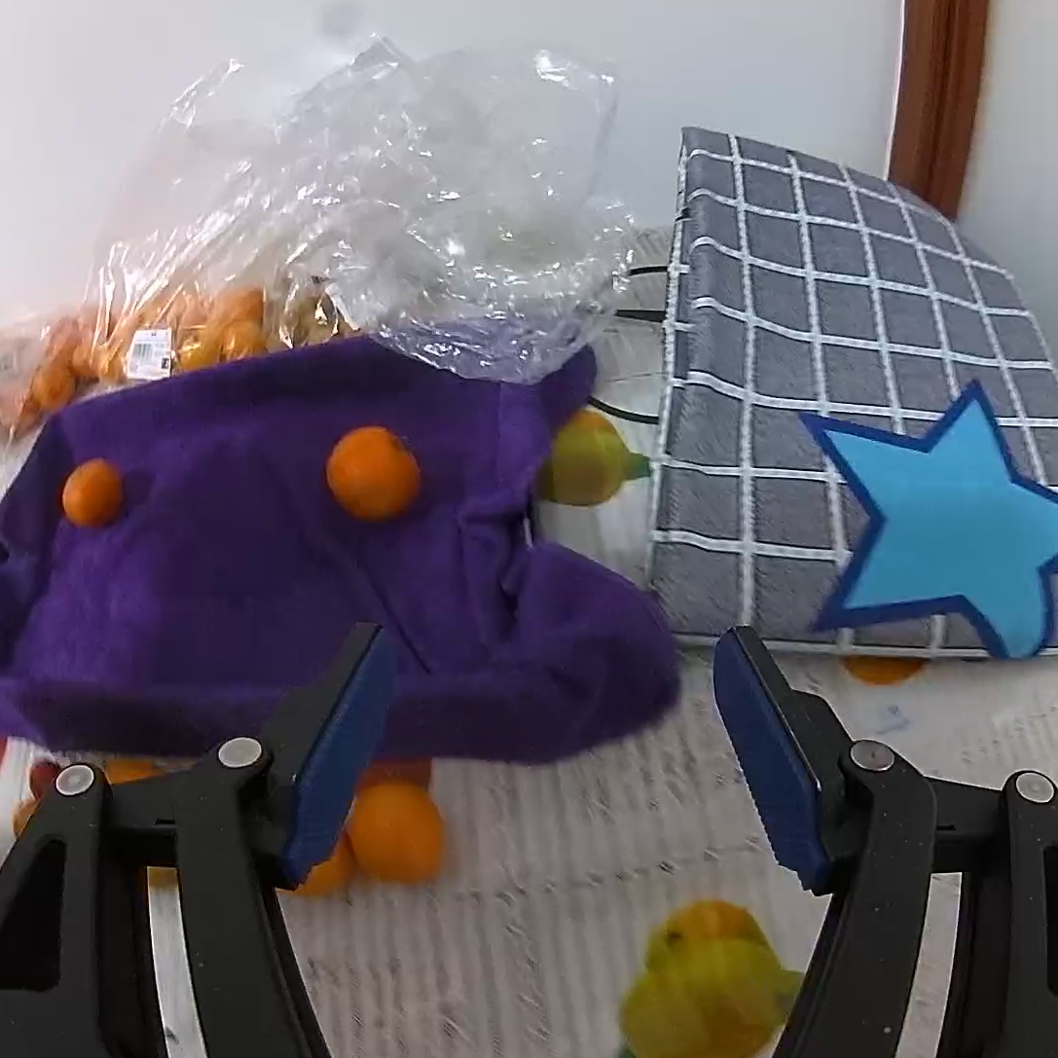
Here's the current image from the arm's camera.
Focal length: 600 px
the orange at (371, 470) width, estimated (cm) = 3.9
